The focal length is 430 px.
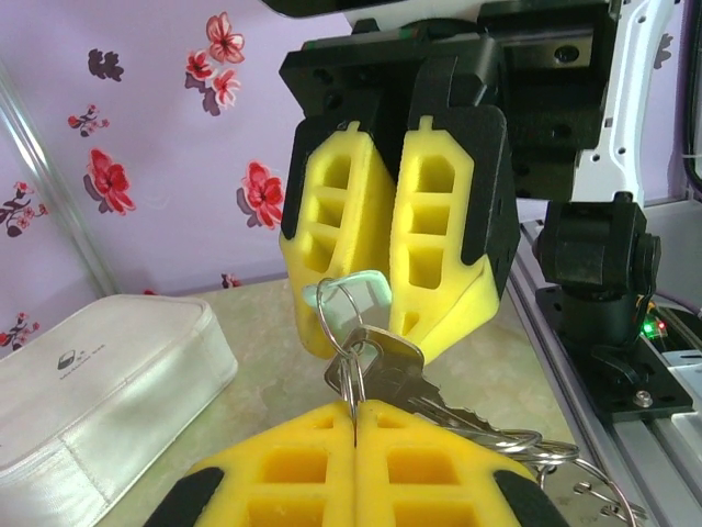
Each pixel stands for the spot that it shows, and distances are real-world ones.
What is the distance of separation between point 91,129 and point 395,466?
0.818 m

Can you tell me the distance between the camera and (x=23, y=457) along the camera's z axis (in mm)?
333

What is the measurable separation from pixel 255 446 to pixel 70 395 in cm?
42.0

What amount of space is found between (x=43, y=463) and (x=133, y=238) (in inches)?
20.65

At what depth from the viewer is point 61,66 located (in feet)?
2.201

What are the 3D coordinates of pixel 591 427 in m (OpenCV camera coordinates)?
(0.193, 0.132, 0.342)

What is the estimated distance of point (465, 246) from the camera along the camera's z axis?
107mm

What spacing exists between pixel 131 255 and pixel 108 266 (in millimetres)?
58

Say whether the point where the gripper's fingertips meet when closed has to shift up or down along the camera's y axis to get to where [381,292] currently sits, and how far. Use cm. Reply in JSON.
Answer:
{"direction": "up", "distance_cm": 2.2}

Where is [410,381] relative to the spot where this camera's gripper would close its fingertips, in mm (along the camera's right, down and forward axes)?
(13, -1, 10)

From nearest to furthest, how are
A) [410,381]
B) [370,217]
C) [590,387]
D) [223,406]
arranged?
[410,381]
[370,217]
[590,387]
[223,406]

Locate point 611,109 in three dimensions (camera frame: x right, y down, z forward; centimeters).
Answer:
(20.4, -12.0, 33.4)

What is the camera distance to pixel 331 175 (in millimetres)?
130

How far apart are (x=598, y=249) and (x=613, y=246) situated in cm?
1.1

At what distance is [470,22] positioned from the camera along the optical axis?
0.128 meters

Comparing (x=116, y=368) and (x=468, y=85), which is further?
(x=116, y=368)

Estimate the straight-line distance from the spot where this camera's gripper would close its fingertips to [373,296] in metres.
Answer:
0.026

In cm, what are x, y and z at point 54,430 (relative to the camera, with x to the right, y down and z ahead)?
(-24.7, 13.9, 35.4)

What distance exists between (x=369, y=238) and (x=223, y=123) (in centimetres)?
63.8

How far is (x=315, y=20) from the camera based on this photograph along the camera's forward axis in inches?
24.07

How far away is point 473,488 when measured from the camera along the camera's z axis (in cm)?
5.9

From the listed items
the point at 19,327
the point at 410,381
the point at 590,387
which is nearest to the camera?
the point at 410,381

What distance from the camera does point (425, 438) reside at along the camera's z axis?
0.073 m

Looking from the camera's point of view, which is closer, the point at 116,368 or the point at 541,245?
the point at 541,245

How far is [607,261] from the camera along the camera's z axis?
0.338 m

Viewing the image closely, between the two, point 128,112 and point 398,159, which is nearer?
point 398,159

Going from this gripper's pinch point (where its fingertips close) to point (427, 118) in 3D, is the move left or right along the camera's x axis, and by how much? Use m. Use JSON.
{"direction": "right", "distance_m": 0.019}
